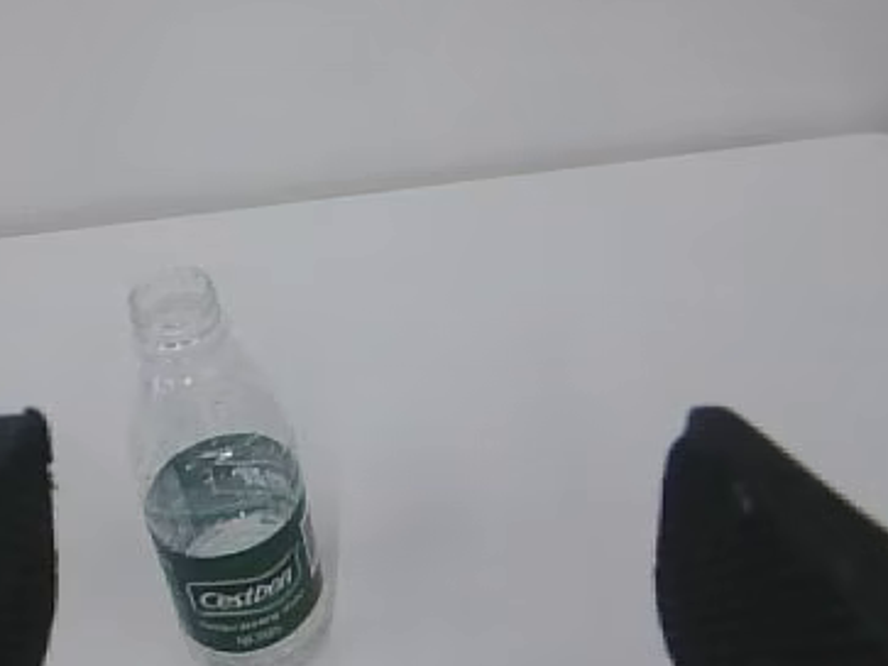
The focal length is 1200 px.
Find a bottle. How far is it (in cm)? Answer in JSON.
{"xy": [223, 500], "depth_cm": 41.2}
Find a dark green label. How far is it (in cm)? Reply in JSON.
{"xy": [240, 601], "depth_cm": 43.3}
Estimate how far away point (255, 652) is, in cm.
45.0
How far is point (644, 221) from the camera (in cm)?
67.5
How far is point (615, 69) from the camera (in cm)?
71.1
